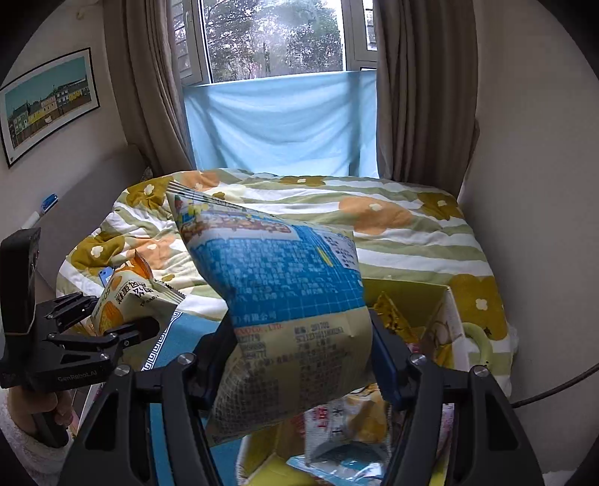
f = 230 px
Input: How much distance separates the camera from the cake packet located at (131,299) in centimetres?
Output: 12.4 centimetres.
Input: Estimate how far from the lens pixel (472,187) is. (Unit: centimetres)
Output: 92.1 centimetres.
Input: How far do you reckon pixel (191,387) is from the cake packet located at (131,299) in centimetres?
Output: 10.0 centimetres.
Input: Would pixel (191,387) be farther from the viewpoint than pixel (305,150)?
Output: No.
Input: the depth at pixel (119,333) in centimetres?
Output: 10.7 centimetres.
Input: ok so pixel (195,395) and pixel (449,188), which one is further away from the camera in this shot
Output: Pixel (449,188).
